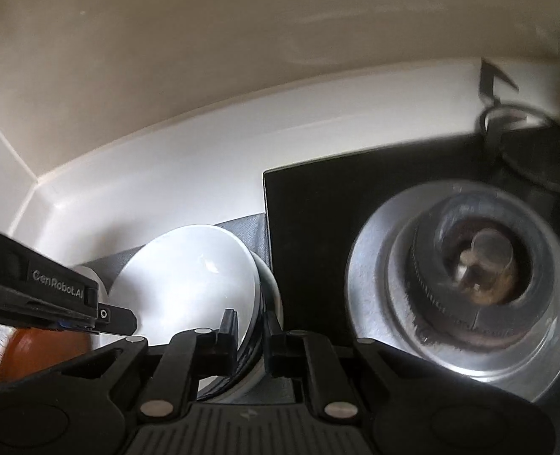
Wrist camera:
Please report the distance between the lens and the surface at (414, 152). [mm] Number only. 306
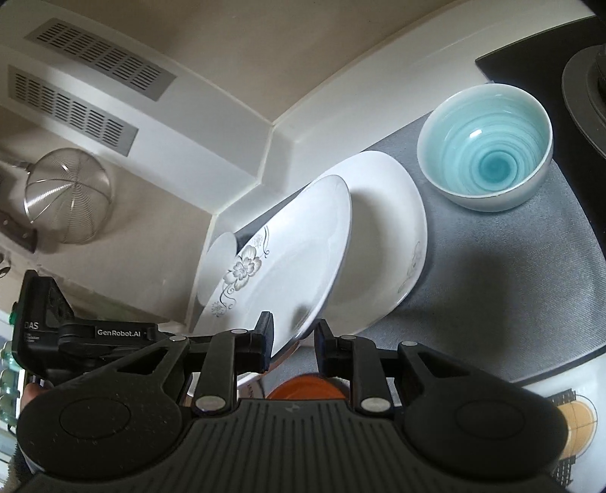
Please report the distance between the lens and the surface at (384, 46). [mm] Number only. 322
